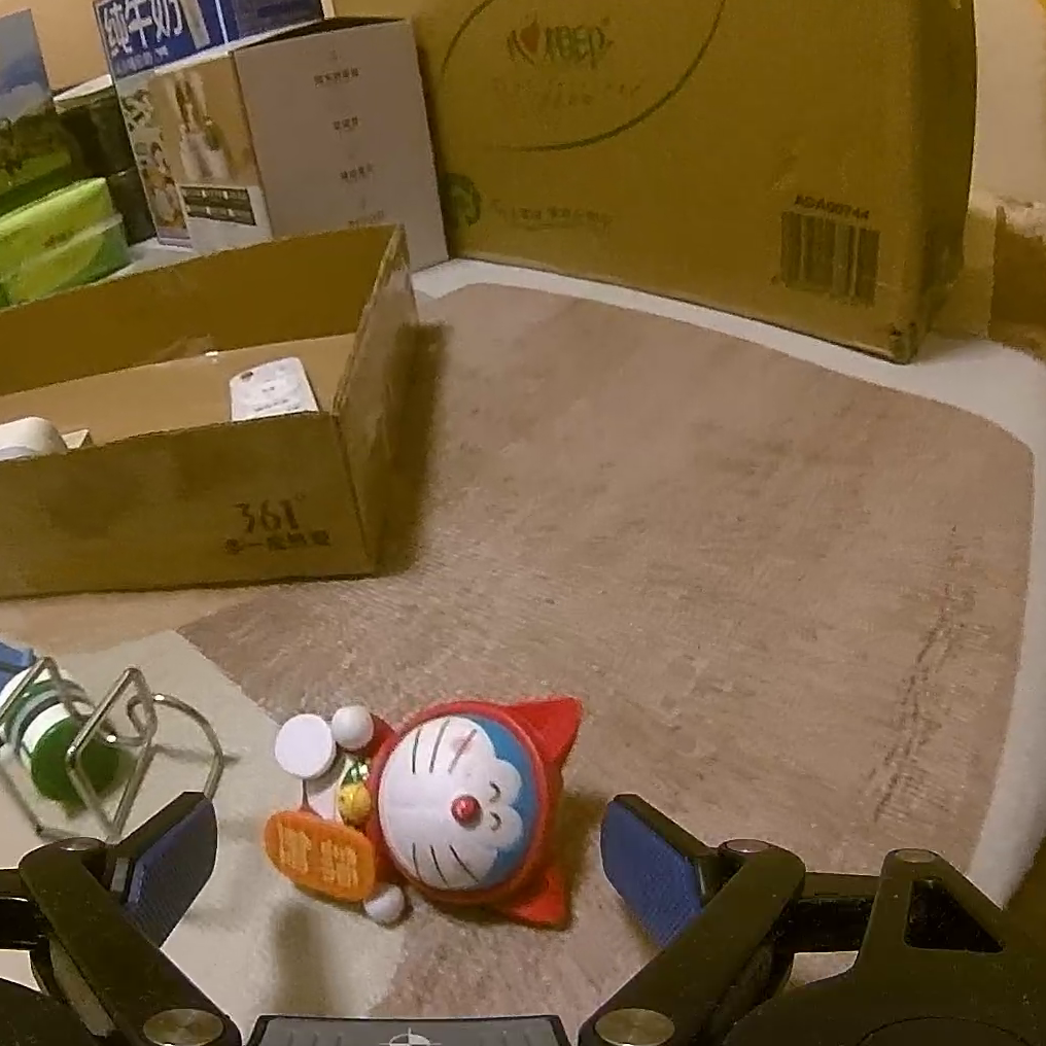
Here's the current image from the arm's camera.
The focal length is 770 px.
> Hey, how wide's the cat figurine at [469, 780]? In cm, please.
4.0 cm
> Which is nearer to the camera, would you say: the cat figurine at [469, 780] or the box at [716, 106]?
the cat figurine
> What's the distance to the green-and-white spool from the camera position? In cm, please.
20.4 cm
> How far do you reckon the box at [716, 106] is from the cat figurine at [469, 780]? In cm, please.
36.4 cm
